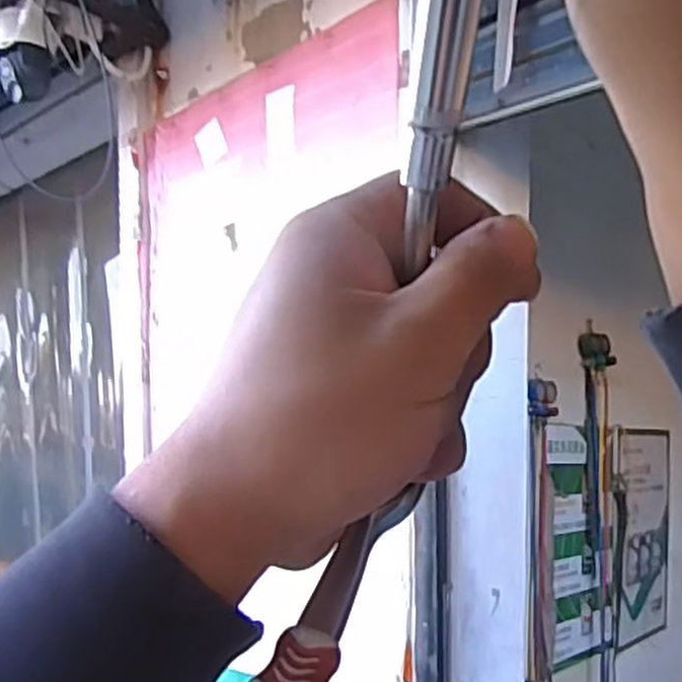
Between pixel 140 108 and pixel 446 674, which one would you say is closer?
pixel 446 674

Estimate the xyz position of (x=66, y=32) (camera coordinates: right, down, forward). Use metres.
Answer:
(-0.661, -0.714, 2.018)

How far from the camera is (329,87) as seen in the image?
175.3cm

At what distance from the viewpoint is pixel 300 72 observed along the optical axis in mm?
1805

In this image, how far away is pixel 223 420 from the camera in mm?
198

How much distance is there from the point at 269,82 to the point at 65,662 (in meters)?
1.805

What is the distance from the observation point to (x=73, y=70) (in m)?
2.056

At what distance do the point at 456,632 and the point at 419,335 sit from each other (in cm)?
132.8

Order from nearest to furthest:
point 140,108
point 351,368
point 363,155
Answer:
point 351,368 → point 363,155 → point 140,108

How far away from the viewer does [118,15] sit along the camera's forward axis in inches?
86.17

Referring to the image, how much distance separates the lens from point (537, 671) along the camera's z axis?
2.344 metres

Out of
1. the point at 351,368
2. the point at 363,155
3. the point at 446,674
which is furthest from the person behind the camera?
the point at 363,155

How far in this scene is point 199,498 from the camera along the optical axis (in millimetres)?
192

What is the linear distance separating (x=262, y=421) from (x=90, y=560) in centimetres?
5.6

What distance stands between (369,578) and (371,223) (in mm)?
1361

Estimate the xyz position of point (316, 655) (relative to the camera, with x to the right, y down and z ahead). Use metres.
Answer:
(-0.007, 0.088, 0.202)

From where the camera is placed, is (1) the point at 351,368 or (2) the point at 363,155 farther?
(2) the point at 363,155

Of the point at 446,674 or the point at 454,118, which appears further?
the point at 446,674

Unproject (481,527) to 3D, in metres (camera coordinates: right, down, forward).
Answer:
(0.276, 0.368, 1.461)

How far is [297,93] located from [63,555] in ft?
5.666

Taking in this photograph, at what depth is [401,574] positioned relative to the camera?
145.6 centimetres

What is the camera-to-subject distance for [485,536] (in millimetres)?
1464

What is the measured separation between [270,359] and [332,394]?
20 mm
